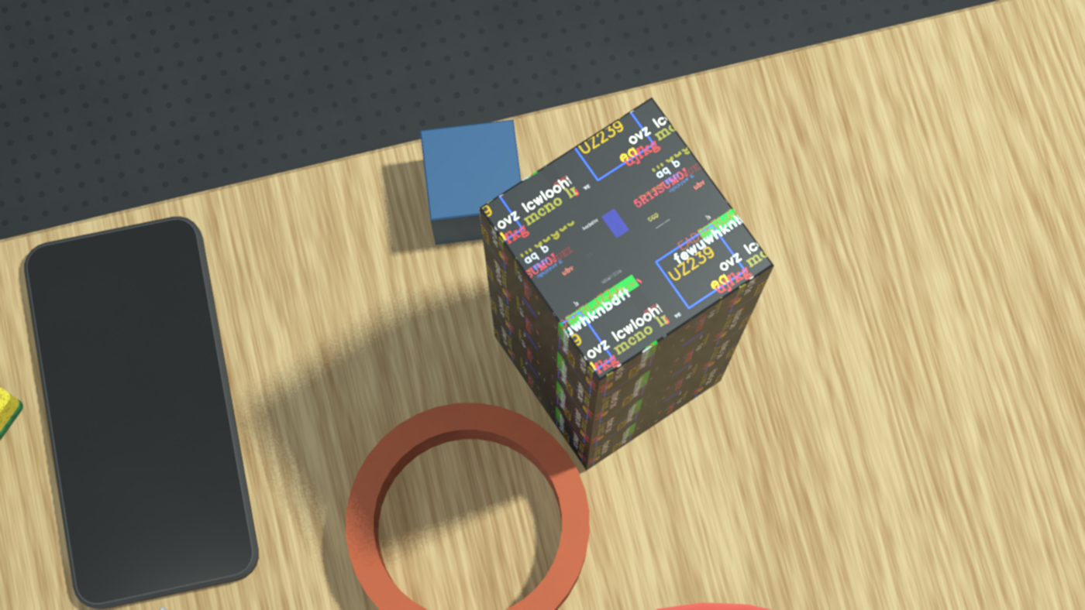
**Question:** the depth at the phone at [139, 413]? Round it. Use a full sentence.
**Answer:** The distance from the camera to the phone at [139, 413] is 79 cm.

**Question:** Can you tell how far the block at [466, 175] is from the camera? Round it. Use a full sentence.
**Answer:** In camera coordinates, the block at [466, 175] has a depth of 78 cm.

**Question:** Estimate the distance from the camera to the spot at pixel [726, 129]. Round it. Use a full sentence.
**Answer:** From the look of it, the spot at pixel [726, 129] is 83 cm from the camera.

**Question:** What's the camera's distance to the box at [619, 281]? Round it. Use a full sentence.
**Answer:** The box at [619, 281] sits 61 cm from the camera.

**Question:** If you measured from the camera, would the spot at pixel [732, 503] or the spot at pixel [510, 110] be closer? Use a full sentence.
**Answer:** Out of the spot at pixel [732, 503] and the spot at pixel [510, 110], closest to the camera is the spot at pixel [732, 503].

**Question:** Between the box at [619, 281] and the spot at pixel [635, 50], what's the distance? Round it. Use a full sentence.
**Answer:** The spot at pixel [635, 50] lies at a distance from the box at [619, 281] of about 99 cm.

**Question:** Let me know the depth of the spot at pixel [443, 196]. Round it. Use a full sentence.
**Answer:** From the look of it, the spot at pixel [443, 196] is 78 cm from the camera.

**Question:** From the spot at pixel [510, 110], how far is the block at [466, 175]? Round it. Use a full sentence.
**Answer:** The Euclidean distance from the spot at pixel [510, 110] to the block at [466, 175] measures 79 cm.

